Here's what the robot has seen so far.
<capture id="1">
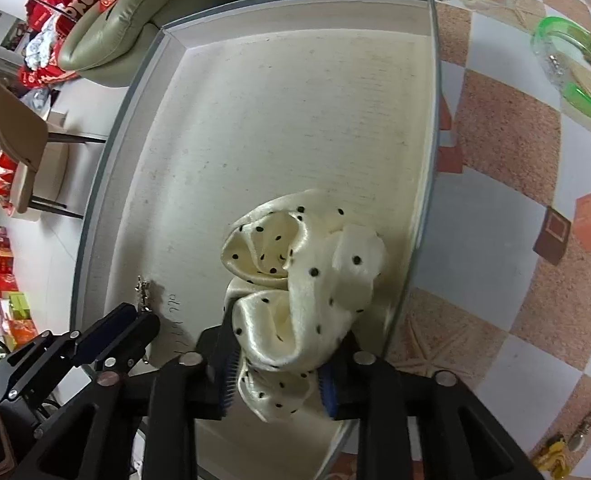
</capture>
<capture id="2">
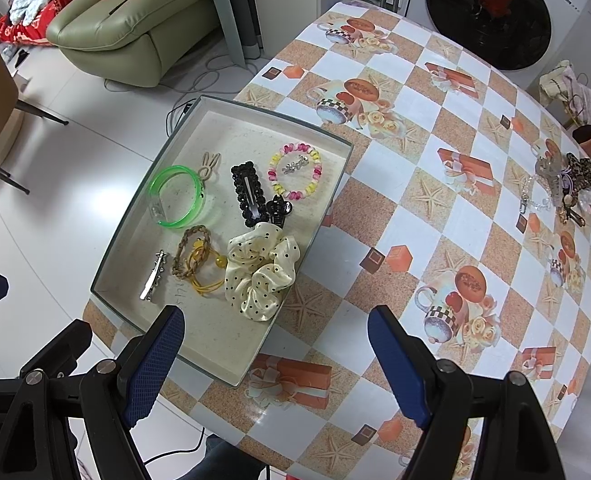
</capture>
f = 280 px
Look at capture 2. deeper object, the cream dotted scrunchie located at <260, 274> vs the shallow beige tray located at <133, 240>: shallow beige tray
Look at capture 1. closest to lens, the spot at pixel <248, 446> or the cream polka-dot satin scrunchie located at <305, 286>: cream polka-dot satin scrunchie located at <305, 286>
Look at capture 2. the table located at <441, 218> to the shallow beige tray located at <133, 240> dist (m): 0.384
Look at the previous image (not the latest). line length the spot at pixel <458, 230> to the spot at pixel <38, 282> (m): 2.544
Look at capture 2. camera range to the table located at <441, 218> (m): 0.310
